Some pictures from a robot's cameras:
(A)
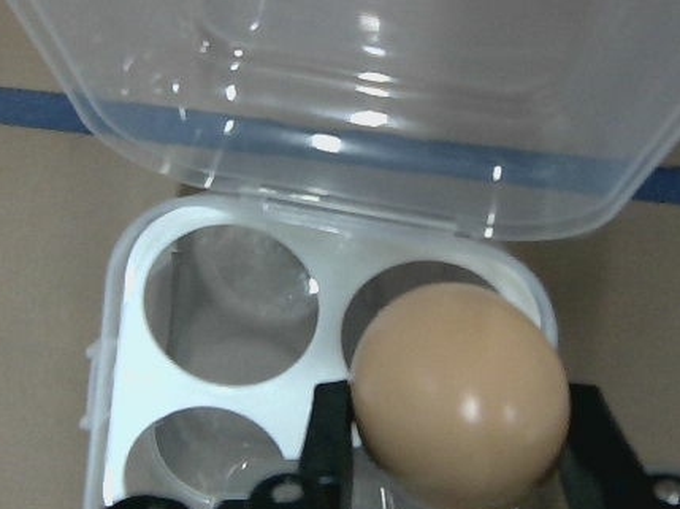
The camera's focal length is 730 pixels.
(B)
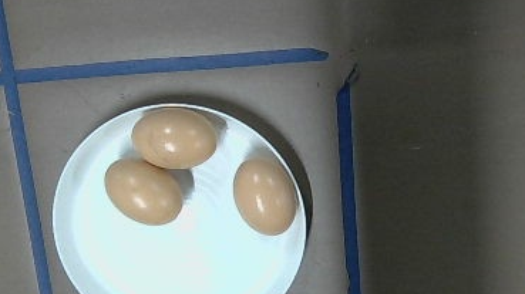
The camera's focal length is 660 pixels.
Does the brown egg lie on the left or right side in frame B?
left
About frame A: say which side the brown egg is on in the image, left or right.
right
